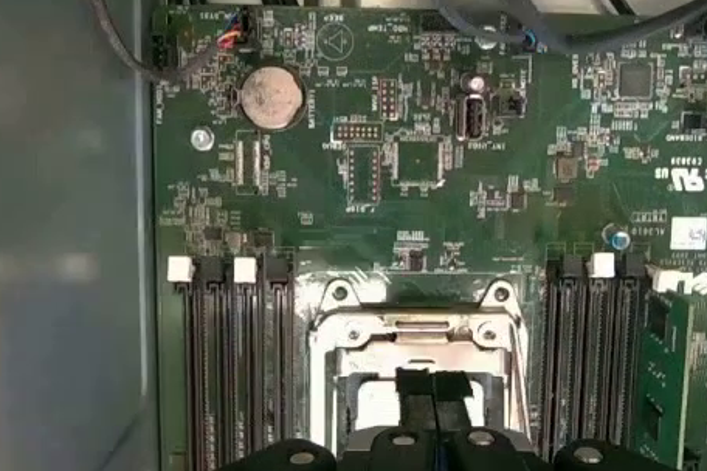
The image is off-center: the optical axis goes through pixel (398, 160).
What are the camera-frame x, y, z coordinates of the round coin battery, in centimetres? The axes are x right, y down, z forward.
(-4.1, -2.1, 20.0)

